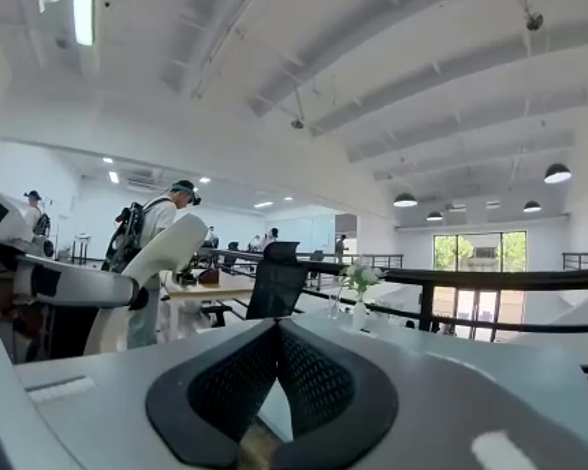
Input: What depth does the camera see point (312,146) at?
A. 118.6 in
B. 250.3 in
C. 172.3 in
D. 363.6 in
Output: C
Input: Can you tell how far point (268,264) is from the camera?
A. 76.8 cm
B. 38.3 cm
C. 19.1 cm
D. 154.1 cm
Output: D
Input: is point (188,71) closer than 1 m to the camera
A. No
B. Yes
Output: A
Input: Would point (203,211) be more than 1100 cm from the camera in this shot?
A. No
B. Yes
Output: A
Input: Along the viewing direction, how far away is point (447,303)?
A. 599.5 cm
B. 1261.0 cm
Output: A
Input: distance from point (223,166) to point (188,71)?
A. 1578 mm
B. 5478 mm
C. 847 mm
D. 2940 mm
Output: A
